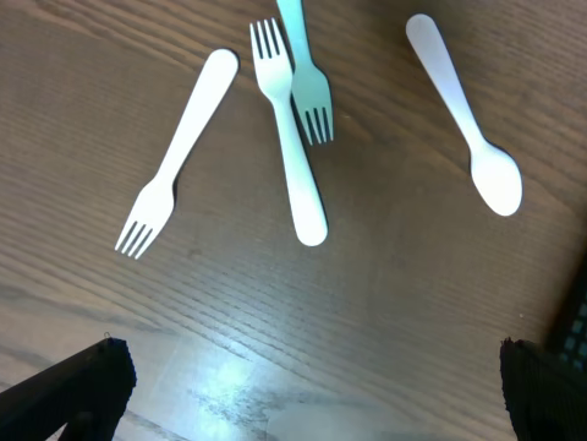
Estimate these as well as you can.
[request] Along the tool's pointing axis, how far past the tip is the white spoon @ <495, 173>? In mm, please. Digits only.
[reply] 202
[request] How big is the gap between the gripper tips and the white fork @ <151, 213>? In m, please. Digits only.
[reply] 0.224
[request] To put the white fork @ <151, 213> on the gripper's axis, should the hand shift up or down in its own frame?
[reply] down
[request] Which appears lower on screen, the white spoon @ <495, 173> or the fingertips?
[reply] the fingertips
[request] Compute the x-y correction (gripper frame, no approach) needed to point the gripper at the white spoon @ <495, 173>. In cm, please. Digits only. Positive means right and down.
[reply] [+13.3, +2.3]
